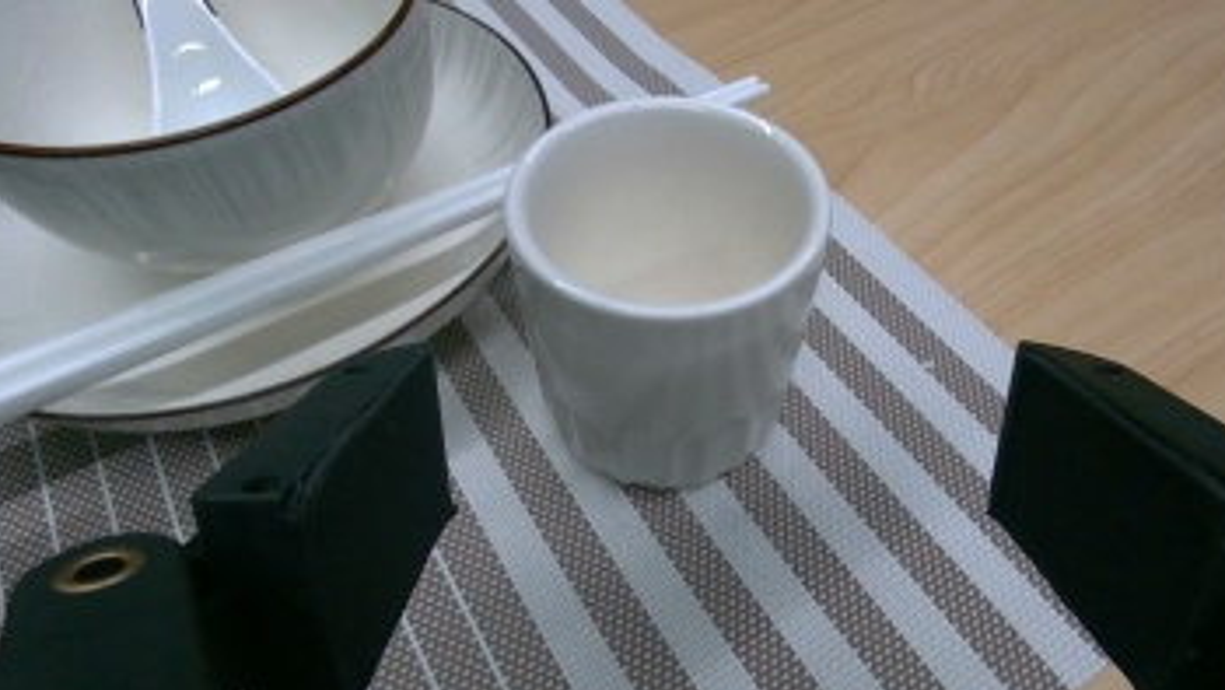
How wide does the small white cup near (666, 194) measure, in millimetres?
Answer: I'd say 56mm.
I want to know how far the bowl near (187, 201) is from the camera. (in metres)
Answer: About 0.159m from the camera.
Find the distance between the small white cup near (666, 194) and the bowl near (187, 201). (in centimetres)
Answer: Around 10.2cm, point to point.
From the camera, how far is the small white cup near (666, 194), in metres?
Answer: Maybe 0.174m.
